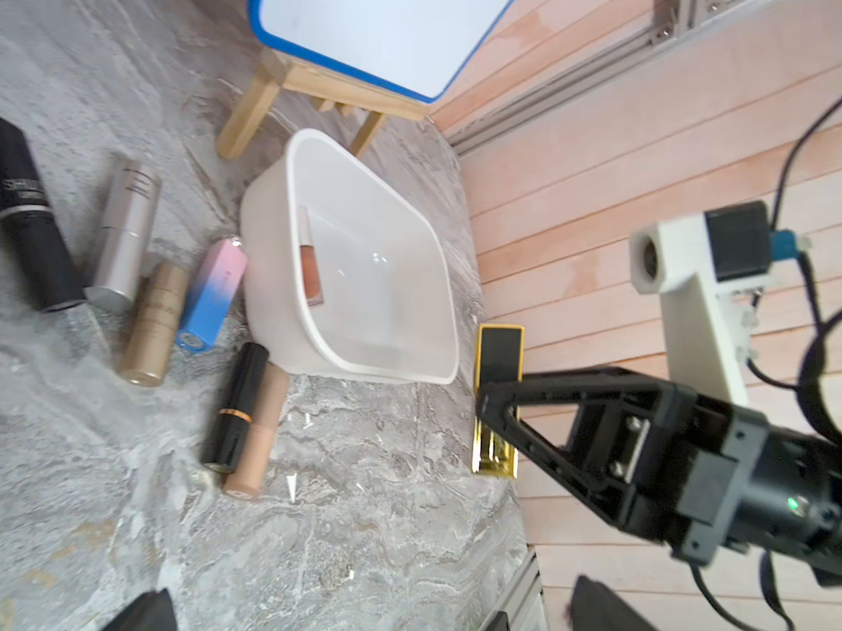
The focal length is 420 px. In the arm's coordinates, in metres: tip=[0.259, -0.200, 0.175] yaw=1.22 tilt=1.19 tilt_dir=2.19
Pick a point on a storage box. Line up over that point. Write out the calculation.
Storage box: at (275, 305)
Spot straight below the gripper: (67, 581)
Gap right in the image ≈ 0.063 m
Gap up in the image ≈ 0.143 m
Image right, in the arm's axes = (cos(yaw), sin(yaw)) = (cos(1.22), sin(1.22)) = (0.344, 0.939)
Image up, in the arm's axes = (-sin(yaw), cos(yaw)) = (-0.939, 0.344)
Move = gap right × image right + gap up × image up = 0.063 × (0.344, 0.939) + 0.143 × (-0.939, 0.344) = (-0.113, 0.108) m
Target = tip + move = (0.259, -0.200) + (-0.113, 0.108) = (0.146, -0.092) m
Length of the move = √((-0.113)² + 0.108²) = 0.156 m
Lined up before moving (within 0.02 m)? 0.156 ≥ 0.02, so no
